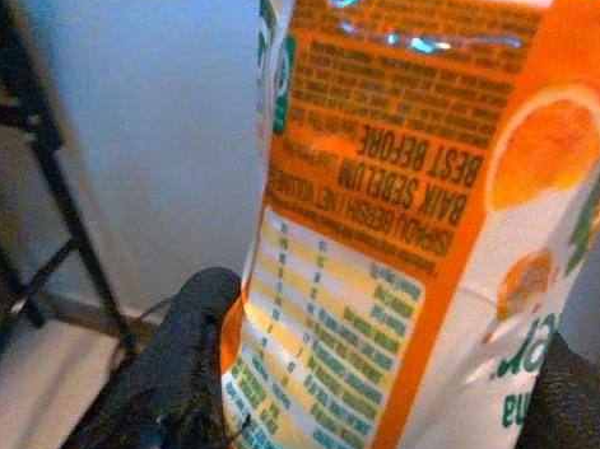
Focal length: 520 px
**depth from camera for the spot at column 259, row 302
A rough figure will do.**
~6 cm.

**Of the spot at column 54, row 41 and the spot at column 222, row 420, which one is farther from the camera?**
The spot at column 54, row 41.

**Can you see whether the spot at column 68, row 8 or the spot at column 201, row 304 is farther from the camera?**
The spot at column 68, row 8.

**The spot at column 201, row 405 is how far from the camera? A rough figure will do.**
~6 cm.

